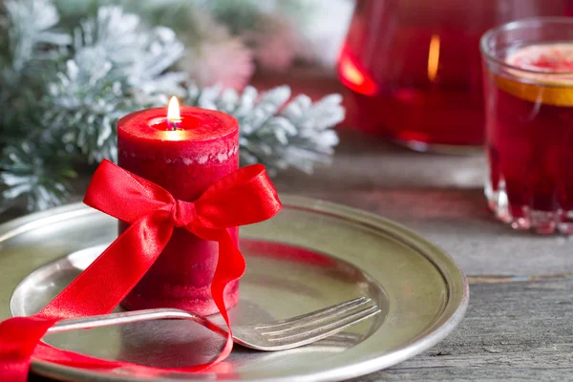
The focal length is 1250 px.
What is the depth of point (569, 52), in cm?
77.2
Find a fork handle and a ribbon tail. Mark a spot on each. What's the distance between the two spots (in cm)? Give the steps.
Fork handle: at (128, 320), depth ≈ 57.5 cm
Ribbon tail: at (222, 281), depth ≈ 61.4 cm
Gap in the image plane ≈ 4.4 cm
Depth gap = 61.4 − 57.5 = 3.9 cm
Total distance = √(gap in the image plane² + depth gap²) = √(4.4² + 3.9²) = 5.9 cm
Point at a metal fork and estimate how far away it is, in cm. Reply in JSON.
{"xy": [248, 331], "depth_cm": 60.3}
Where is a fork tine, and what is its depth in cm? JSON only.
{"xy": [325, 328], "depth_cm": 60.9}
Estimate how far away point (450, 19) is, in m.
0.836
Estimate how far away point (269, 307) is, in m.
0.652
